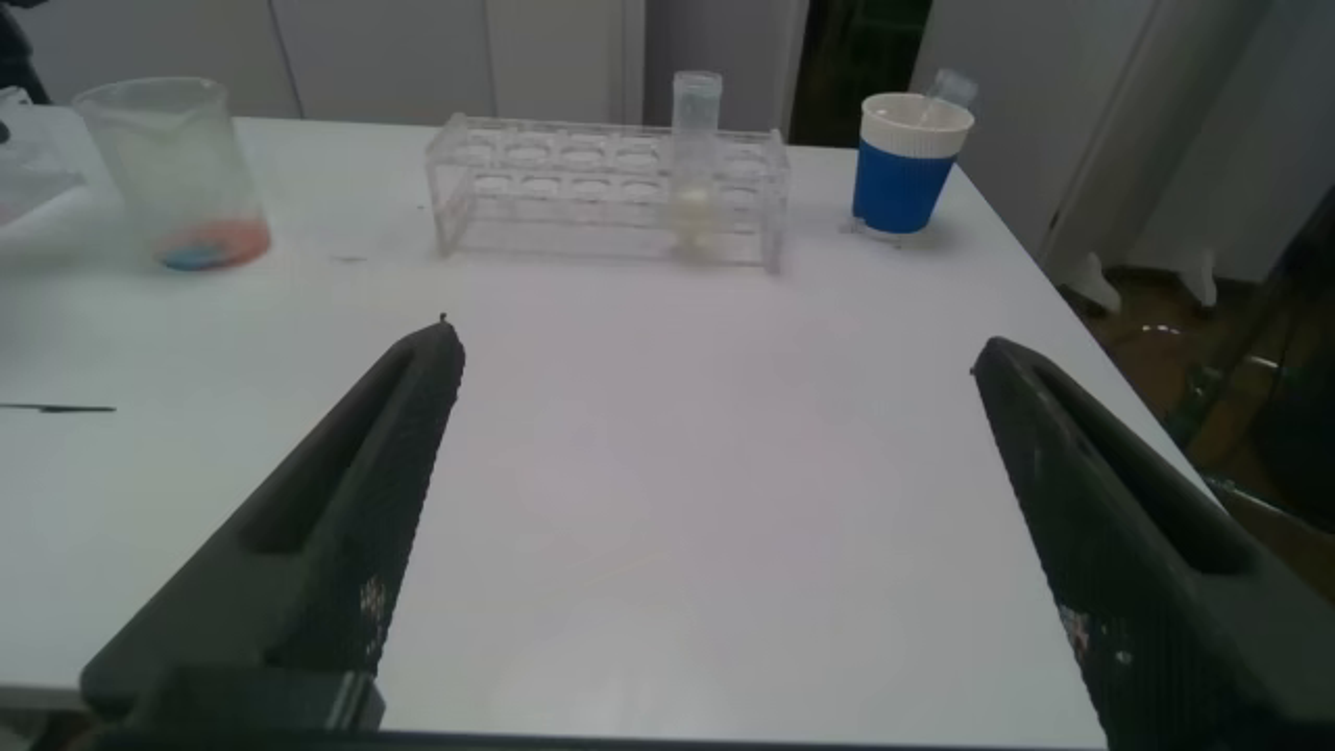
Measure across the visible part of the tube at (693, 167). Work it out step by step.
Physical size ≈ 12.3 cm
Edges: (692, 261), (695, 72)
Apparent size = sqrt((695 - 692)^2 + (261 - 72)^2) = 189 px
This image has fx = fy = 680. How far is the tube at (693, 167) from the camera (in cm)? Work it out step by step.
Distance from the camera = focal length * physical size / apparent size = 680 * 12.3 / 189 = 44.3 cm
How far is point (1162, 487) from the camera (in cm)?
8.5
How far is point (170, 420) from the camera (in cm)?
34.0
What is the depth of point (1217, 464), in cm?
128.6
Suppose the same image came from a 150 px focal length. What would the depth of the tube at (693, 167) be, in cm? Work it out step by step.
Distance from the camera = focal length * physical size / apparent size = 150 * 12.3 / 189 = 9.8 cm
